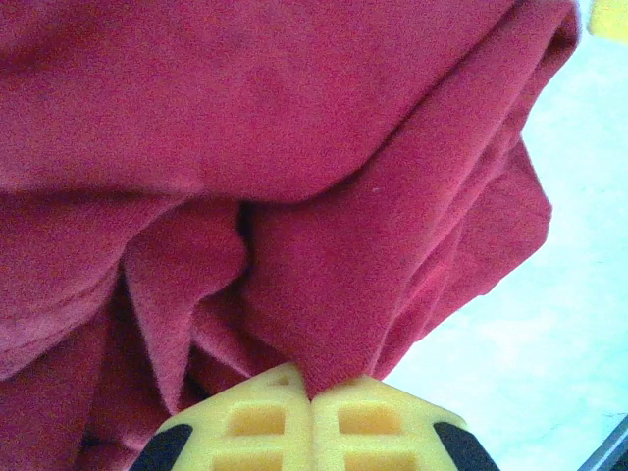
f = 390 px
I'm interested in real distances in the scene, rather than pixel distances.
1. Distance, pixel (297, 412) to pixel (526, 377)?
25.8 centimetres
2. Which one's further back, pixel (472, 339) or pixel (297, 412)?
pixel (472, 339)
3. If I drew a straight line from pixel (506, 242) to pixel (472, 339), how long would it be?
6.9 centimetres
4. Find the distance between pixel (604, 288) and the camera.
33.0 centimetres
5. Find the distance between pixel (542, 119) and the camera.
34.1 centimetres
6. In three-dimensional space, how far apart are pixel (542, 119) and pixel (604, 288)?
15.8 centimetres
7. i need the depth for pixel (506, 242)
22.1 centimetres
